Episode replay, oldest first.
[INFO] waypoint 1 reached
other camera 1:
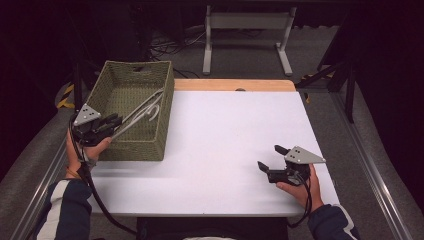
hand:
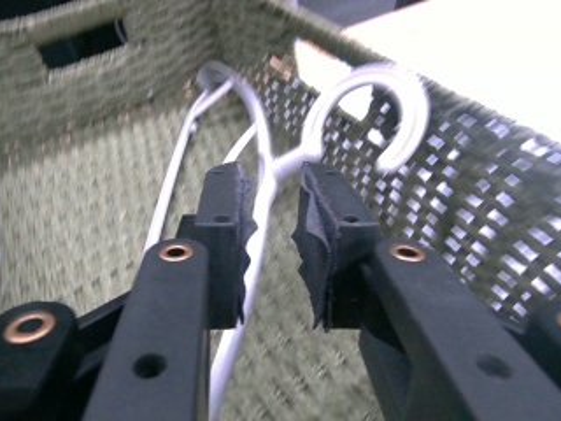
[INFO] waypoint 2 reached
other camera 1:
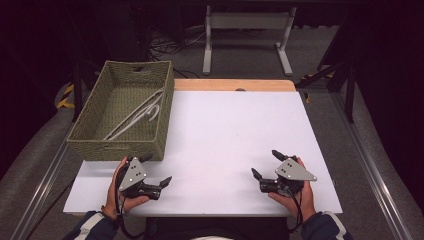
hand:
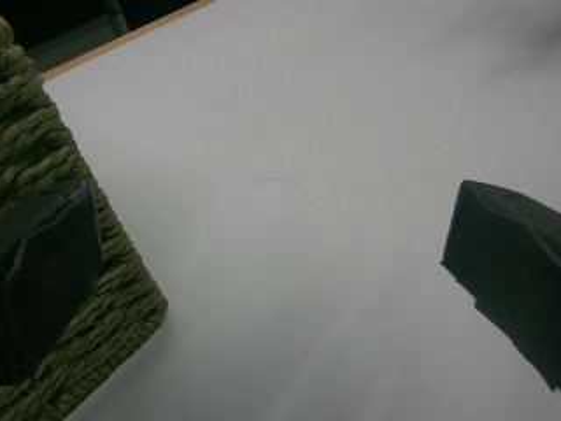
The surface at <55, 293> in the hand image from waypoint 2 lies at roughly 7 cm from the camera.
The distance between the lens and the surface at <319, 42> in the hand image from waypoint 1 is 24 cm.
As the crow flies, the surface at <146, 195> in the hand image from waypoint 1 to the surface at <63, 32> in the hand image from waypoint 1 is 16 cm.
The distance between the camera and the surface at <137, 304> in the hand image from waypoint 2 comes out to 14 cm.
